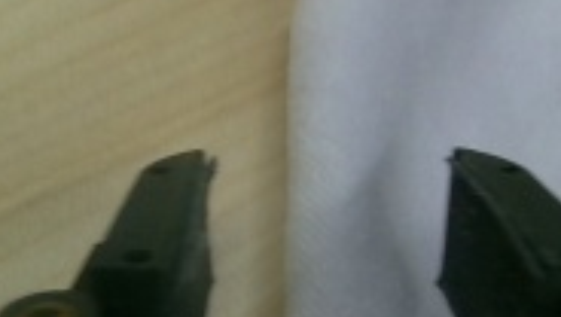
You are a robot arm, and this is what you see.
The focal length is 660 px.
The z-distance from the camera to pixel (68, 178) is 125 mm.
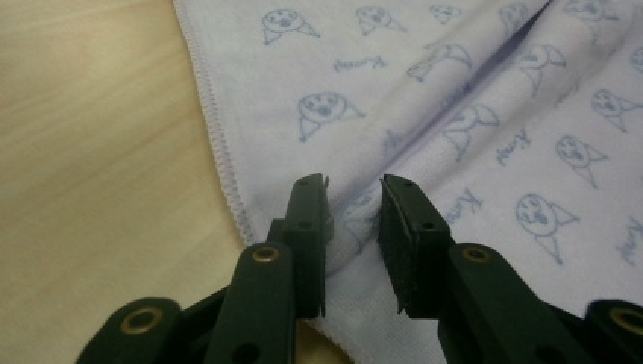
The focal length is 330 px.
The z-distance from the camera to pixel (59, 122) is 118 mm.
